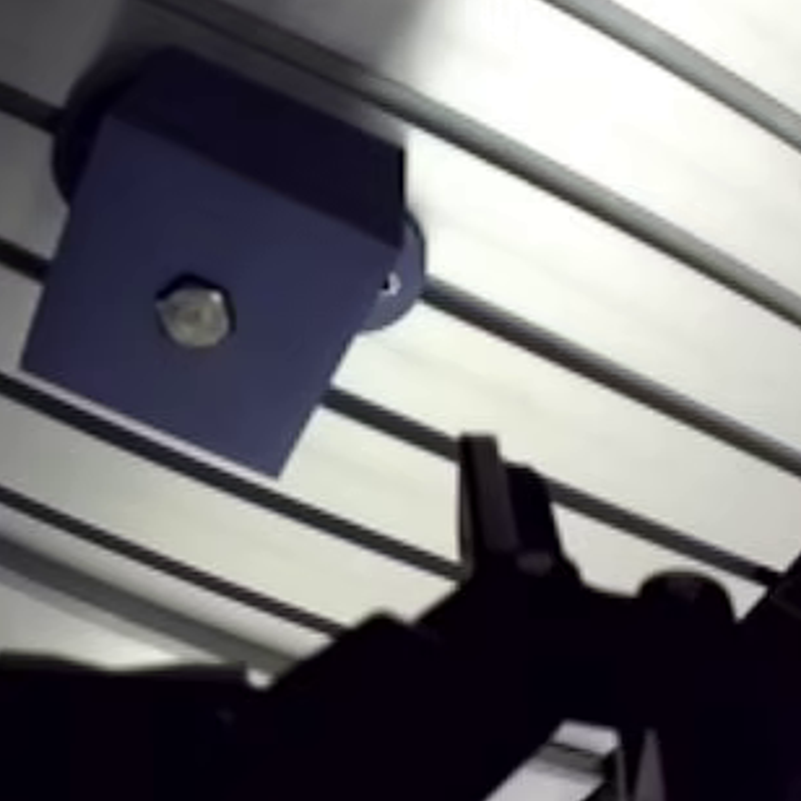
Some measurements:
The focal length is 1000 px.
(1) Confirm or deny: the blue block @ (235, 196) is wider than 10 cm. Yes or no?
Solution: no
(2) Could you tell me the width of the bolt @ (193, 308), in centimetres? Roughly is fine. Number only.
Solution: 2
(3) How far back from the lens is the blue block @ (235, 196), in centimetres? Roughly is fine. Number only.
Solution: 22
(4) distance from camera to the bolt @ (193, 308), in centimetres? Roughly is fine. Number only.
Solution: 23
